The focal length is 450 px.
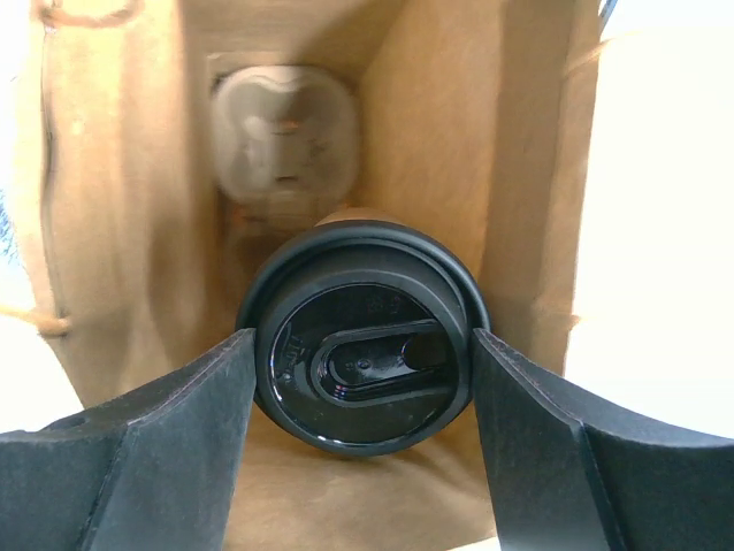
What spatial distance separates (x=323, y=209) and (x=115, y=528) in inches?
10.48

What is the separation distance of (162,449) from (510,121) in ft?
0.511

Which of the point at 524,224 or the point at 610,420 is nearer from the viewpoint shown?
the point at 610,420

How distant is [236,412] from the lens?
0.122m

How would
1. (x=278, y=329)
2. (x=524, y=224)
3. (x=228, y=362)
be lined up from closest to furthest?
(x=228, y=362) < (x=278, y=329) < (x=524, y=224)

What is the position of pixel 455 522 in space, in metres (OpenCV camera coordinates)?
(0.031, 0.087, 0.157)

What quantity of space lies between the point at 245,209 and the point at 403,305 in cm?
19.6

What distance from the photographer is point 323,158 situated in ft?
1.017

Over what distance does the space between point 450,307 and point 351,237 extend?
0.122 feet

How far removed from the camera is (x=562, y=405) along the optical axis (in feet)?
0.276

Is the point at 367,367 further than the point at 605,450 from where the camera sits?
Yes

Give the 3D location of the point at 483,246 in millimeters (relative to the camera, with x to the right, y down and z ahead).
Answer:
(49, -12, 189)

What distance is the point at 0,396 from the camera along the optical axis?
0.950 ft

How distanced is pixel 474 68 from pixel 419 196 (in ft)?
0.229

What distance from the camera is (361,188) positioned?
1.009ft

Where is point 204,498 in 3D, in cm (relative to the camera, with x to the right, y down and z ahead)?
(-3.6, 4.9, 9.8)

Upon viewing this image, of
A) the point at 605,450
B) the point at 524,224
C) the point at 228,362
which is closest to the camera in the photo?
the point at 605,450

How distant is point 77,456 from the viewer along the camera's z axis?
0.183ft

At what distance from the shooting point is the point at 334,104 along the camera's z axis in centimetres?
30.0

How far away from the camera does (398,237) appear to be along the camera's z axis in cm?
14.0

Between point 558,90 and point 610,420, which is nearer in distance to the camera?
point 610,420

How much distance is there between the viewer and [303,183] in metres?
0.312

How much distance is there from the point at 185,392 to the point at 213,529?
0.039m
